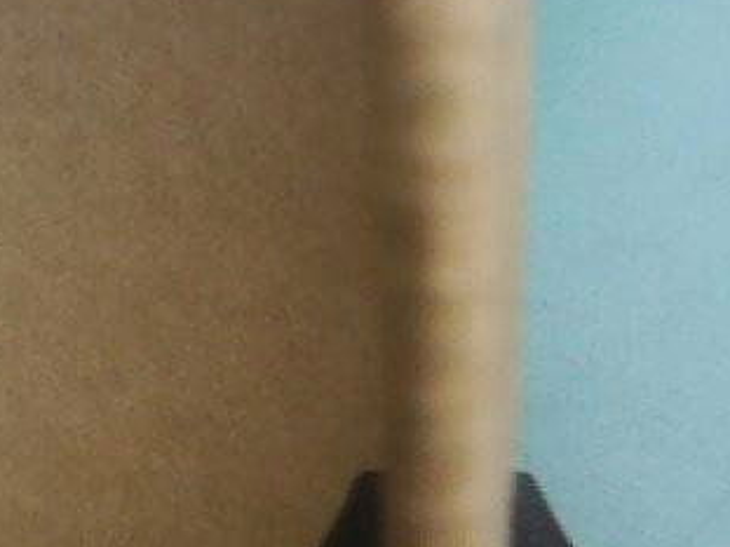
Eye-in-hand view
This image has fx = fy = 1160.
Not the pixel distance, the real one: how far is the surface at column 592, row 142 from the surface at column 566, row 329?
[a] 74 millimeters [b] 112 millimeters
a

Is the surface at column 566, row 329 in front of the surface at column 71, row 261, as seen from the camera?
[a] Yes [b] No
b

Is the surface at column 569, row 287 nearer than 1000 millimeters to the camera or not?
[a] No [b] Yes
b

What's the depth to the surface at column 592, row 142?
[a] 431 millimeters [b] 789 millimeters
a

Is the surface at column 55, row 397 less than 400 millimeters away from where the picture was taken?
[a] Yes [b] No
a

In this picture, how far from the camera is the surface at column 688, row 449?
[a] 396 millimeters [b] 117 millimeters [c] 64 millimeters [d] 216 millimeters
a

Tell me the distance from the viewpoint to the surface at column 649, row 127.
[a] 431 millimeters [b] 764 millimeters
a

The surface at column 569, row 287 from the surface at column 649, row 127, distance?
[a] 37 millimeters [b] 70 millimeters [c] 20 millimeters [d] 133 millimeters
b

